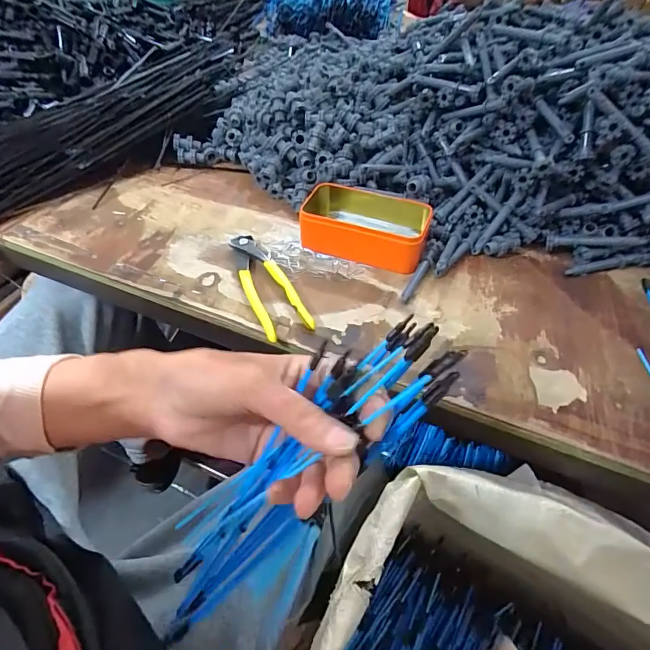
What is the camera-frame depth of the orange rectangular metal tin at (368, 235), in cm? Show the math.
Edges: (299, 210), (425, 243)
Real size across the view ~ 15.7 cm
Size in pixels = sqrt((425 - 299)**2 + (243 - 210)**2) = 130 px
Focal length ~ 420 px
Distance from the camera = focal length * real size / size in pixels = 420 * 15.7 / 130 = 50.7 cm
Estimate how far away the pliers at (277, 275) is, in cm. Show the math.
Edges: (229, 243), (276, 336)
Real size across the view ~ 11.4 cm
Size in pixels = sqrt((276 - 229)**2 + (336 - 243)**2) = 104 px
Distance from the camera = focal length * real size / size in pixels = 420 * 11.4 / 104 = 46.0 cm
